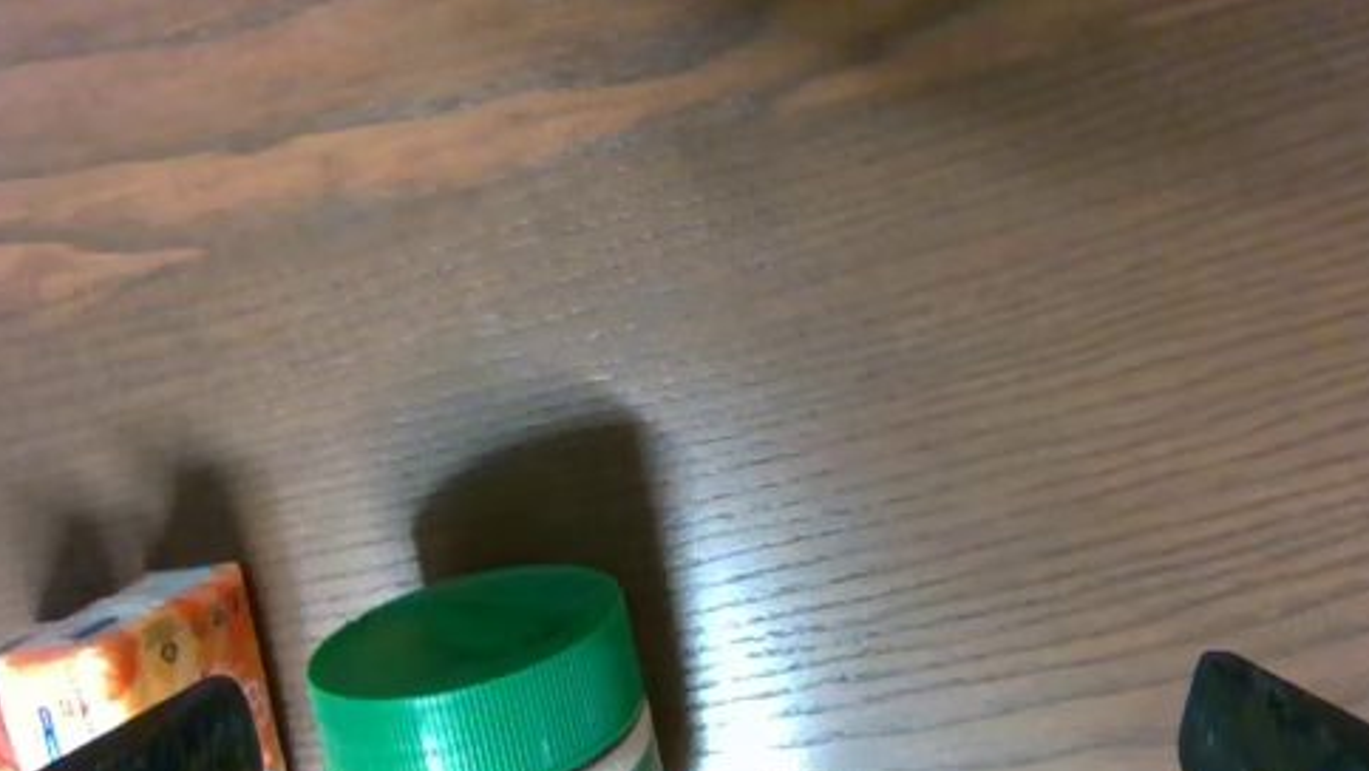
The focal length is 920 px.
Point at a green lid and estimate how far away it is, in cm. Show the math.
Location: (477, 690)
Edges: (319, 723), (633, 658)
Size in the image = √((633 - 319)² + (723 - 658)²) = 321 px
True size ≈ 5.9 cm
Depth = focal length × true size / size in the image = 920 × 5.9 / 321 = 16.9 cm
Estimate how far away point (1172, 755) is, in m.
0.220
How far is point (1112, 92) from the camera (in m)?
0.194
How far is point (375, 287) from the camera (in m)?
0.213
